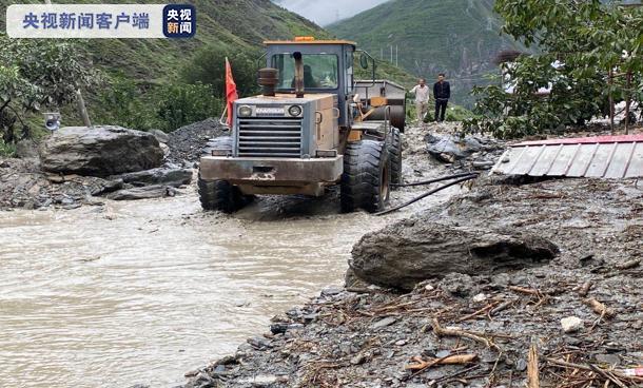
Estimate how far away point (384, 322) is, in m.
4.430
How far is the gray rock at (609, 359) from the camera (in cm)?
335.7
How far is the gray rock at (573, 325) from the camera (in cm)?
376.8
